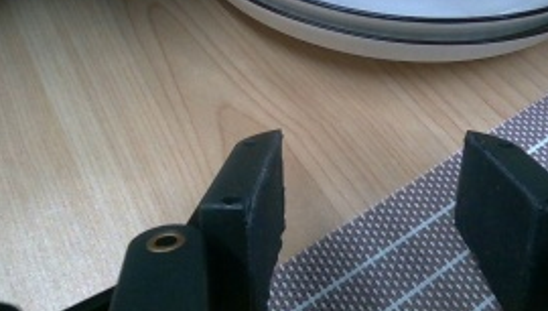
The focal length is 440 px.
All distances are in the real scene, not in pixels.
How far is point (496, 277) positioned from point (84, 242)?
10.5cm

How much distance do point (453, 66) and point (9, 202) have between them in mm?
147

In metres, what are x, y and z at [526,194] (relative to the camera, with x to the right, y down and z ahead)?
(0.041, 0.006, 0.067)

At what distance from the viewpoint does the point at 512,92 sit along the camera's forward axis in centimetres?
14.2

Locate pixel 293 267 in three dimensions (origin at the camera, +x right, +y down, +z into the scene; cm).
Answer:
(0.5, 3.0, 11.8)

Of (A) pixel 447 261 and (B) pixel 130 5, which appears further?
(B) pixel 130 5

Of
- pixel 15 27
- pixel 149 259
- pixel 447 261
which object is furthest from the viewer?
pixel 15 27

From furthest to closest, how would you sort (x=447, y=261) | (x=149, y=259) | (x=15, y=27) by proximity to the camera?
1. (x=15, y=27)
2. (x=447, y=261)
3. (x=149, y=259)

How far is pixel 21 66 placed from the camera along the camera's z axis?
0.17m

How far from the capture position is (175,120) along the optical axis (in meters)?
0.15

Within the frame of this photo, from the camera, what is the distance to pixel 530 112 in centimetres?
13.7

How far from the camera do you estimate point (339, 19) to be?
116mm

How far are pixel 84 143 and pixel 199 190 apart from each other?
0.136ft

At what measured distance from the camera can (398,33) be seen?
0.12 m

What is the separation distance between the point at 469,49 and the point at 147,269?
0.332 ft

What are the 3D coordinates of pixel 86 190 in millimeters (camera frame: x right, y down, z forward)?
(-54, 10, 137)

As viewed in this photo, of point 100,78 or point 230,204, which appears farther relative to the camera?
point 100,78

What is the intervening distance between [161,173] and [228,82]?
0.04 meters

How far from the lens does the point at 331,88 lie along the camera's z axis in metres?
0.15

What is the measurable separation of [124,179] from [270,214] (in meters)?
0.07

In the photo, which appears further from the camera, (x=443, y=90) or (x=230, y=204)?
(x=443, y=90)

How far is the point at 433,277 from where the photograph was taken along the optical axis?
0.371 feet

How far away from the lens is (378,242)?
0.12 meters
